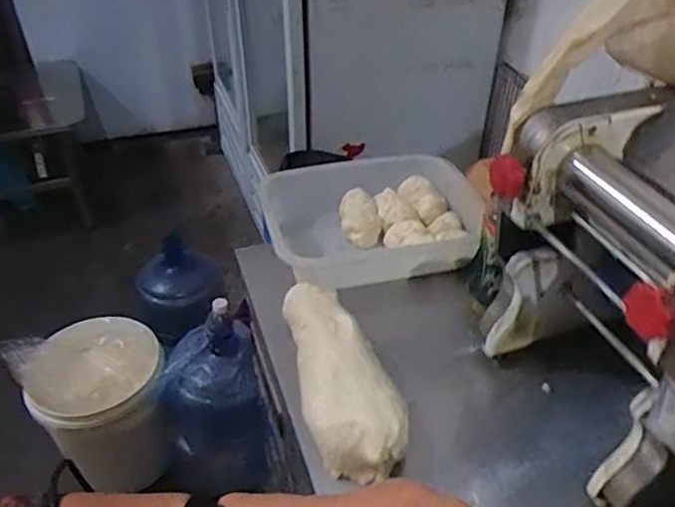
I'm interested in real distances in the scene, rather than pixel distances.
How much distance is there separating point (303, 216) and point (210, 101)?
1.795 metres

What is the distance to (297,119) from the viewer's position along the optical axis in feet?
5.419

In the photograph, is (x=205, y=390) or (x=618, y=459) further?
(x=205, y=390)

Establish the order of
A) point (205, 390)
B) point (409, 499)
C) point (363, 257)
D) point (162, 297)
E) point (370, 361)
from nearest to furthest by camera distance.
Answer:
point (409, 499) < point (370, 361) < point (363, 257) < point (205, 390) < point (162, 297)

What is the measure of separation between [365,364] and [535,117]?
34.5 cm

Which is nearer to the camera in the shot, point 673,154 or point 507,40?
point 673,154

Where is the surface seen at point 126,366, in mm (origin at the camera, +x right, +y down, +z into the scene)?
(-473, 253, 1360)

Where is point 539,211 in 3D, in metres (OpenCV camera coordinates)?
(0.222, -0.046, 0.668)

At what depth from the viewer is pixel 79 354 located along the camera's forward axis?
4.569ft

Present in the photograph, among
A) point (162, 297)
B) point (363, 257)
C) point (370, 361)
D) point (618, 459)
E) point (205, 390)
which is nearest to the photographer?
point (618, 459)

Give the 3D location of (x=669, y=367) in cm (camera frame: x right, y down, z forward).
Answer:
(27.4, 9.4, 50.1)

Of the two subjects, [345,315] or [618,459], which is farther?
[345,315]

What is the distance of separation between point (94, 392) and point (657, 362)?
114.2cm

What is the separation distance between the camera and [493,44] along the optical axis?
1.648 metres

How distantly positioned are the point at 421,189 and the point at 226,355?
57.5cm

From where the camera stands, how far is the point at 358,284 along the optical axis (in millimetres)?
942

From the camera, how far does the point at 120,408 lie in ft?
4.315

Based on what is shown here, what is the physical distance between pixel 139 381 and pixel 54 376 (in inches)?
6.97

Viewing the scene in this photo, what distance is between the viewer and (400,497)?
1.214 ft

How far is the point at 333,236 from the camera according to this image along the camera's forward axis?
1056 millimetres

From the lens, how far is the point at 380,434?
0.683m

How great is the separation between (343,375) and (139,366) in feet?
2.532

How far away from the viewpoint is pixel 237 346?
4.343 feet
